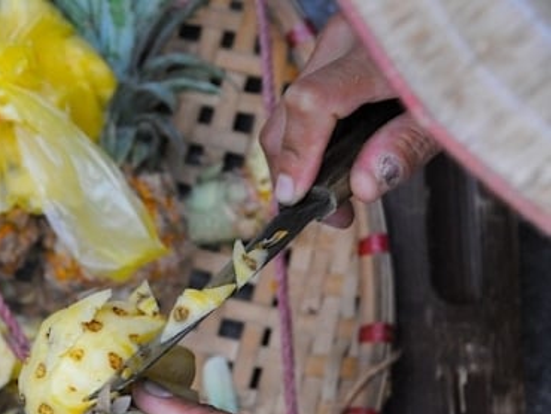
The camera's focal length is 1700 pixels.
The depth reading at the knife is 80.0 cm.
